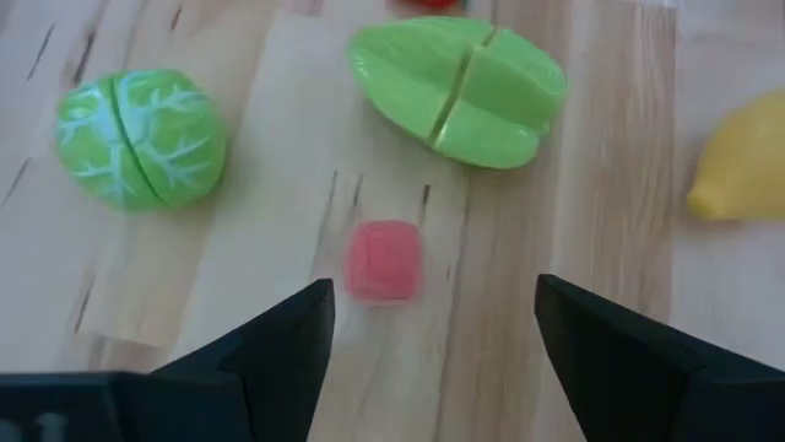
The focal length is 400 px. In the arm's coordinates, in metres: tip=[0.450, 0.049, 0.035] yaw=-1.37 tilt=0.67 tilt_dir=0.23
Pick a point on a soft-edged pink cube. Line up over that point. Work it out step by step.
Soft-edged pink cube: at (383, 260)
Where the gripper would land: (428, 309)
Gap right in the image ≈ -0.015 m
Gap up in the image ≈ 0.013 m
Image right, in the arm's axes = (cos(yaw), sin(yaw)) = (cos(-1.37), sin(-1.37)) = (0.199, -0.980)
Image up, in the arm's axes = (-sin(yaw), cos(yaw)) = (0.980, 0.199)
Move = gap right × image right + gap up × image up = -0.015 × (0.199, -0.980) + 0.013 × (0.980, 0.199) = (0.010, 0.017) m
New position = tip + move = (0.450, 0.049) + (0.010, 0.017) = (0.460, 0.066) m
Distance to move = √(0.010² + 0.017²) = 0.01972 m
Lined up already (within 0.02 m)? 0.01972 < 0.02, so yes
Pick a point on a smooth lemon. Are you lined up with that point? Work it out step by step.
Smooth lemon: at (742, 160)
Where the gripper would land: (428, 309)
Gap right in the image ≈ 0.098 m
Gap up in the image ≈ 0.040 m
Image right, in the arm's axes = (cos(yaw), sin(yaw)) = (cos(-1.37), sin(-1.37)) = (0.199, -0.980)
Image up, in the arm's axes = (-sin(yaw), cos(yaw)) = (0.980, 0.199)
Move = gap right × image right + gap up × image up = 0.098 × (0.199, -0.980) + 0.040 × (0.980, 0.199) = (0.059, -0.088) m
New position = tip + move = (0.450, 0.049) + (0.059, -0.088) = (0.509, -0.039) m
Distance to move = √(0.059² + (-0.088)²) = 0.106 m
Lined up (within 0.02 m)? 0.106 ≥ 0.02, so no
